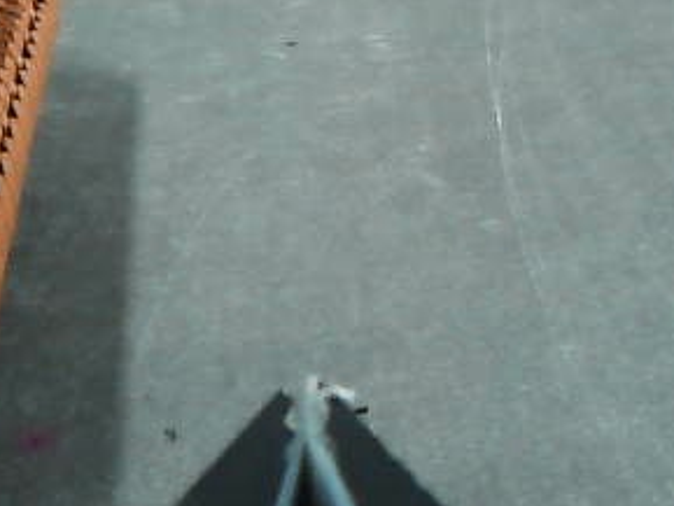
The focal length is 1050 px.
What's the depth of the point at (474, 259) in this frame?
approximately 356 millimeters
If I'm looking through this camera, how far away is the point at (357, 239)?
approximately 368 millimeters
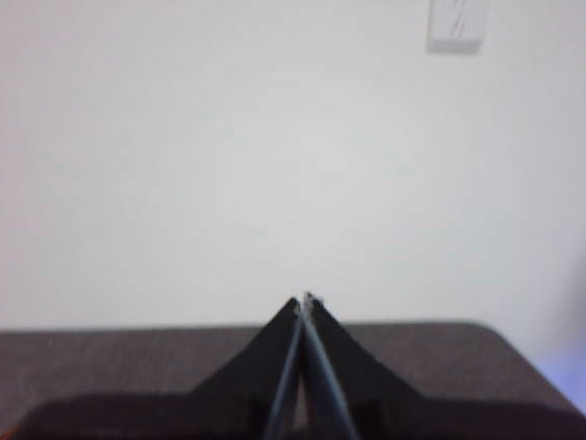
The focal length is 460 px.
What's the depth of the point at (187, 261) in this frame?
approximately 781 millimeters
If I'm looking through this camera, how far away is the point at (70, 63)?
approximately 697 millimeters
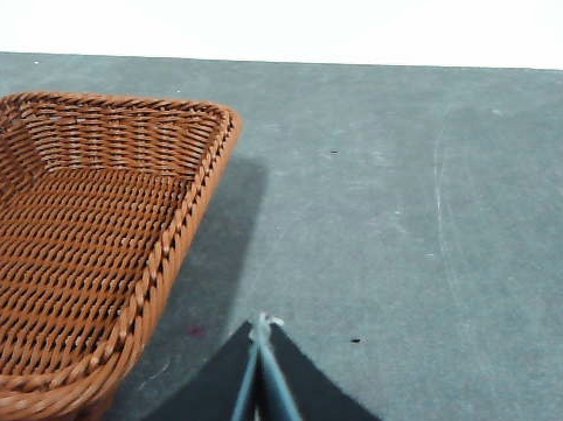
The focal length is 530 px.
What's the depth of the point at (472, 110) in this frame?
approximately 602 millimeters
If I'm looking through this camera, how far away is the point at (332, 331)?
approximately 302 millimeters
